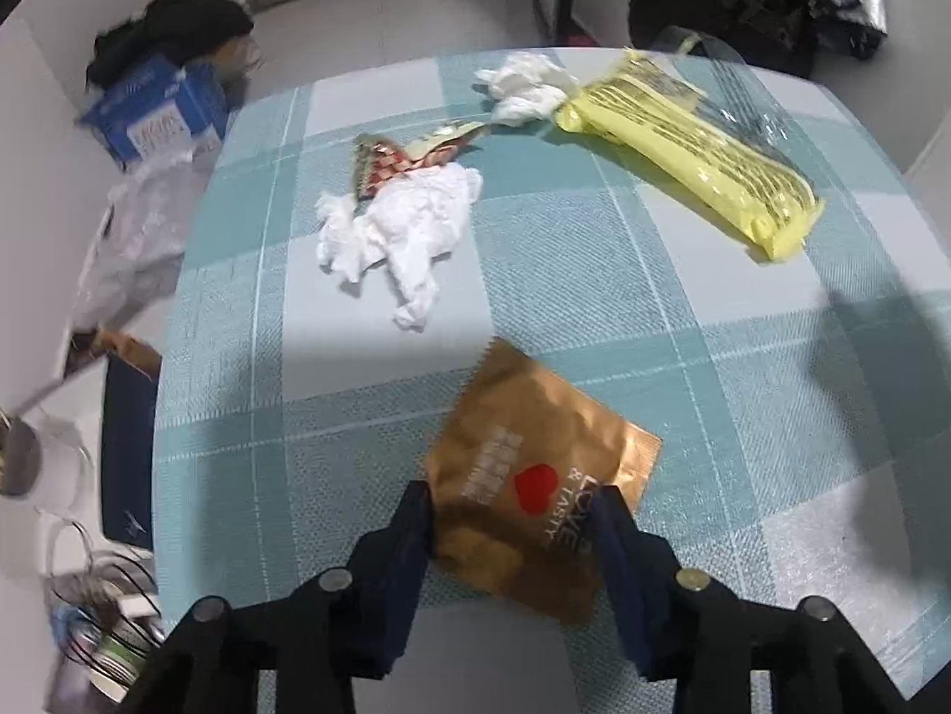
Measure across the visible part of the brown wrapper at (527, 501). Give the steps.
Physical size ≈ 6.0 cm
Endpoints: (479, 588), (587, 396)
Size in pixels = √((587 - 479)² + (588 - 396)²) = 220 px
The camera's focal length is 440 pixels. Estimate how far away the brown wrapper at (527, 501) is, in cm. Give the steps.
Distance = focal length × physical size / size in pixels = 440 × 6.0 / 220 = 12.0 cm
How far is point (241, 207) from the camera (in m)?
0.160
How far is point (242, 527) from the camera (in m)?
0.115
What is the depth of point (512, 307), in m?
0.142
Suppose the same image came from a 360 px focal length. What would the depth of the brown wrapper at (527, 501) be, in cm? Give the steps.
Distance = focal length × physical size / size in pixels = 360 × 6.0 / 220 = 9.8 cm
